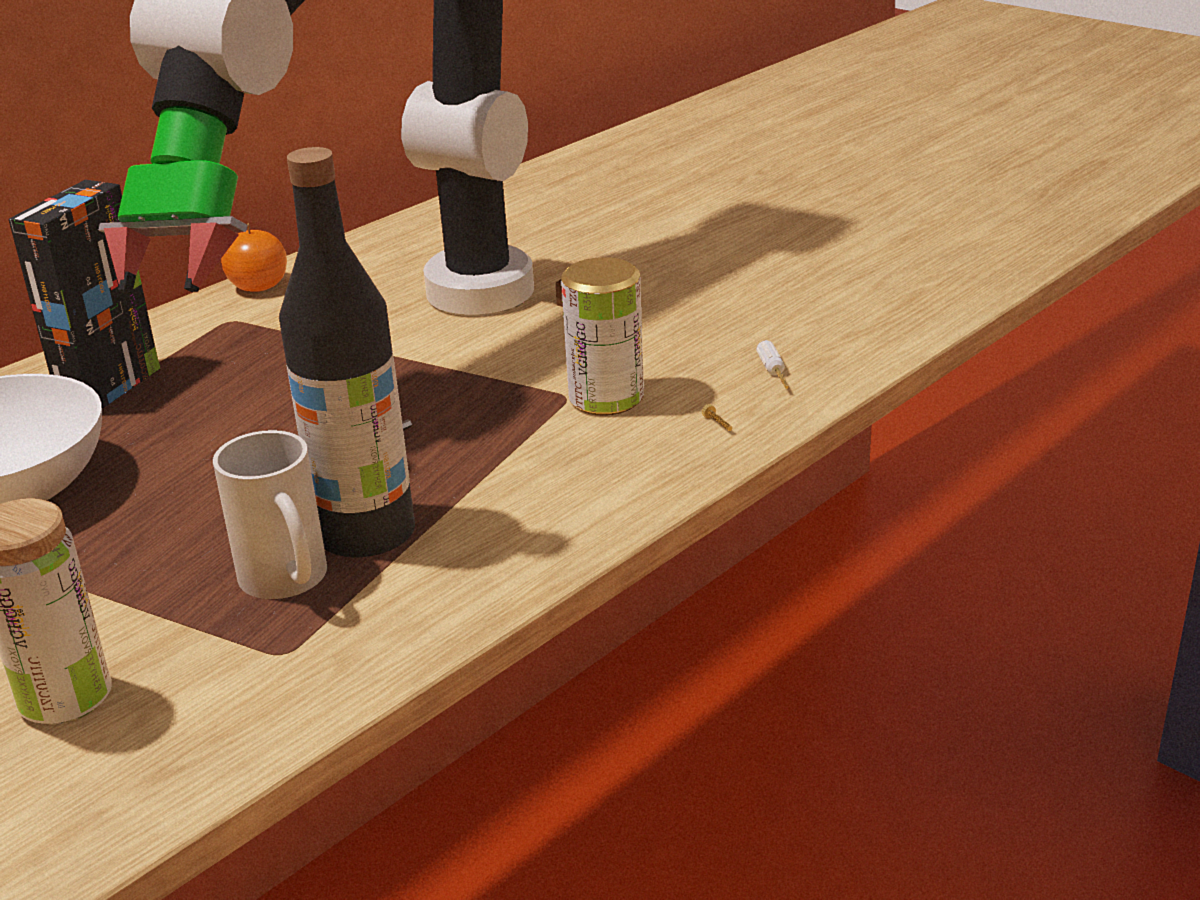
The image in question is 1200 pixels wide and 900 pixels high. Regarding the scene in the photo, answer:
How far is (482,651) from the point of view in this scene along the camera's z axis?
1.026 meters

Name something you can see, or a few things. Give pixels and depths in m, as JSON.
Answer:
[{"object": "mug", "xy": [271, 513], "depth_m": 1.049}, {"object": "bolt", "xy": [711, 413], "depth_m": 1.274}]

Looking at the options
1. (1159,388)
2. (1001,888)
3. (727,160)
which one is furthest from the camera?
(1159,388)

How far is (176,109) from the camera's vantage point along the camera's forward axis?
111.5 centimetres

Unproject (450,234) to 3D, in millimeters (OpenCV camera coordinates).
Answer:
(-145, -209, 1459)

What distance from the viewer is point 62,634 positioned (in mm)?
944

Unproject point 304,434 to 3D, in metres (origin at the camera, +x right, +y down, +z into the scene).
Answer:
(-0.213, -0.011, 1.085)

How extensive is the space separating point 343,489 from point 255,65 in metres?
0.330

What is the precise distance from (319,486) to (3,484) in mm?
248

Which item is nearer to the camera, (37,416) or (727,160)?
(37,416)

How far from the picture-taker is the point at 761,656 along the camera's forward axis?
2.495 m

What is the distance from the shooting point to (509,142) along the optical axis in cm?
141.8

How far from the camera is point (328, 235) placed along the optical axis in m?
1.018

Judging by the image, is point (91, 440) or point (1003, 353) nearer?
point (91, 440)

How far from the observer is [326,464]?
1086 mm

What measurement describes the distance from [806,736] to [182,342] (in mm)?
1257

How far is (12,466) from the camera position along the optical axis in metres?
1.255

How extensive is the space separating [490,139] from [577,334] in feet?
0.800
